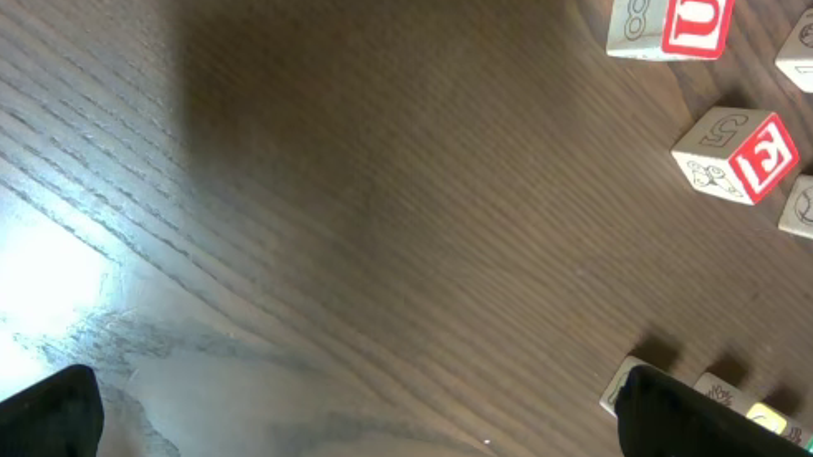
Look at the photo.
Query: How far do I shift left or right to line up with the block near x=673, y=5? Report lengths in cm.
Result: right by 12.0
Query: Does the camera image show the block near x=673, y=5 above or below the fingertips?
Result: above
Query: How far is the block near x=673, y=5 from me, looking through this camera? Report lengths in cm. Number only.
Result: 20.0
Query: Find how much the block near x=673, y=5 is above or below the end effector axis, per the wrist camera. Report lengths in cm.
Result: up by 5.2
